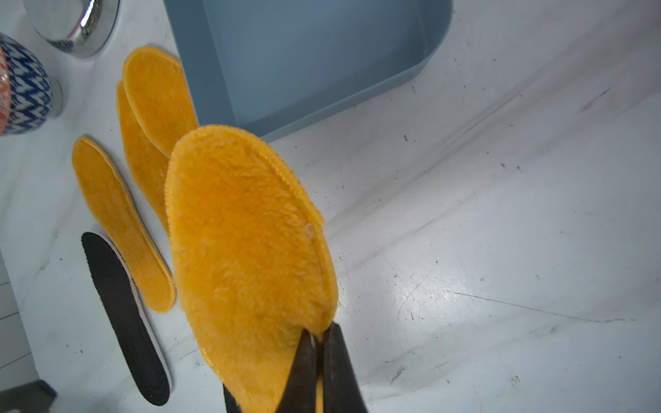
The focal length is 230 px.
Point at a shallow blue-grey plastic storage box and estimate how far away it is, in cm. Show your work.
Position in the image: (281, 62)
Edges: (184, 70), (420, 70)
Apparent size = 420 - 184 = 236 px
Physical size ~ 18.9 cm
Depth = focal length * physical size / apparent size = 230 * 18.9 / 236 = 18.4 cm
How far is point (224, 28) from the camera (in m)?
0.21
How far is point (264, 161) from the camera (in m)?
0.08
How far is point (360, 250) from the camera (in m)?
0.20
